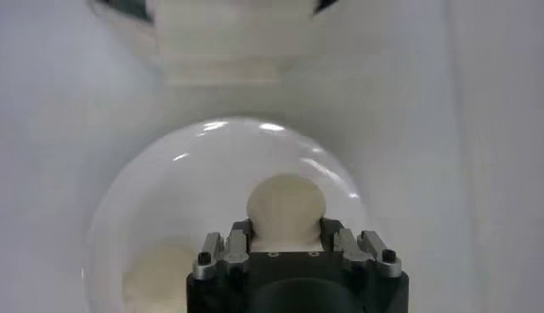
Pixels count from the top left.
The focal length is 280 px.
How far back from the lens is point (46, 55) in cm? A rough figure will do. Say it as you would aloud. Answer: thirty centimetres
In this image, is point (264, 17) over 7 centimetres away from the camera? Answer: yes
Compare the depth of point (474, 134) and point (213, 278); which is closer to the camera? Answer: point (213, 278)
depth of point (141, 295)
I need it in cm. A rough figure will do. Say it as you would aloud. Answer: thirty centimetres
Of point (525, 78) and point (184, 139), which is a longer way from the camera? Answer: point (525, 78)
